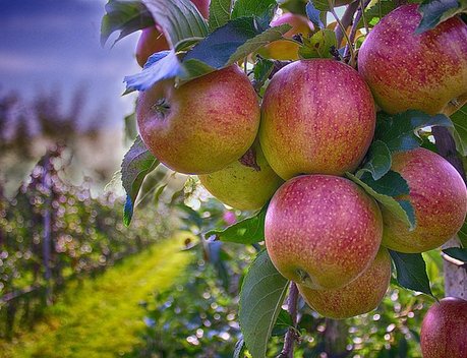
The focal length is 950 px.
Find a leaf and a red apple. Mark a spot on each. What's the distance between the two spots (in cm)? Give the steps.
Leaf: pixel (234, 42), depth: about 57.3 cm
Red apple: pixel (316, 119), depth: about 59.0 cm
Gap in the image plane: about 6.9 cm
Depth gap = 59.0 - 57.3 = 1.7 cm
Total distance = sqrt(gap in the image plane^2 + depth gap^2) = sqrt(6.9^2 + 1.7^2) = 7.1 cm
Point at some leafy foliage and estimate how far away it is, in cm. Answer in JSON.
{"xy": [135, 174], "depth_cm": 65.8}
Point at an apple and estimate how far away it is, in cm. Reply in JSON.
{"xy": [199, 121], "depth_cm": 57.5}
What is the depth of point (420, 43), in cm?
58.9
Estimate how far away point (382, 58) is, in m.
0.597
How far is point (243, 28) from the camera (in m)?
0.589
